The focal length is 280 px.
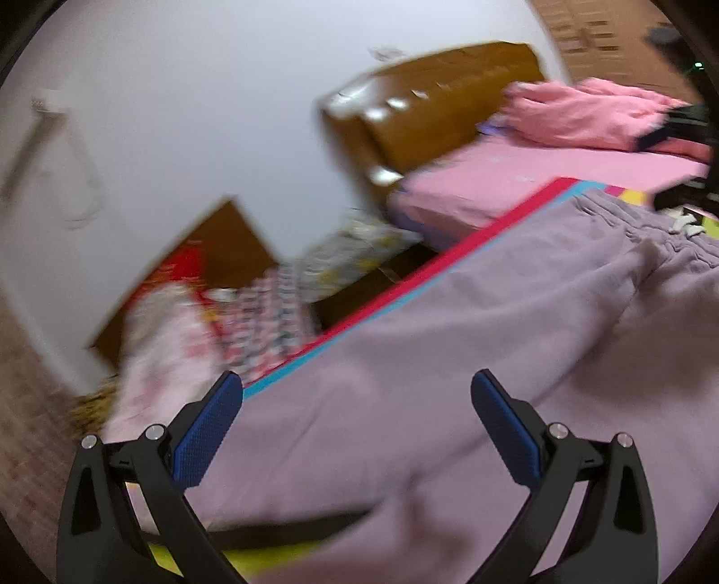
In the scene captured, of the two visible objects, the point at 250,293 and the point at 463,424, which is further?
the point at 250,293

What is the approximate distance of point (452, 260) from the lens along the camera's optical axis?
0.411m

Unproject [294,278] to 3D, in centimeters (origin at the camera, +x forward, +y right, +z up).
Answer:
(126.4, -29.4, 8.1)

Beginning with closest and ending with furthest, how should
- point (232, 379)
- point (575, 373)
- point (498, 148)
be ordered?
point (232, 379), point (575, 373), point (498, 148)

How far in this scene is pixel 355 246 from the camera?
121.2 cm

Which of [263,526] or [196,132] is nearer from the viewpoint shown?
[263,526]

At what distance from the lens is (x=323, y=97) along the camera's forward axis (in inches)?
46.46

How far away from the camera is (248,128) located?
114.4cm

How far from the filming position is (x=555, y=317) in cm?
19.0

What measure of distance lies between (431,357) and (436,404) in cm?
5.4

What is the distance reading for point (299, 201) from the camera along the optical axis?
1.373 meters

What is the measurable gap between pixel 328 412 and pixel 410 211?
1.017 meters

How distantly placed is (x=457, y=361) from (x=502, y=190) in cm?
70.5

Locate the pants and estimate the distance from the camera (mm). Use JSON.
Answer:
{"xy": [450, 382], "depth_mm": 220}

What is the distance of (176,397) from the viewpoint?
29.36 inches

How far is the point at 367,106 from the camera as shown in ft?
3.784

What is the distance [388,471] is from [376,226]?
114.9 cm

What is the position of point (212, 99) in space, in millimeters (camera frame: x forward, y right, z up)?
(1017, -748, 1016)
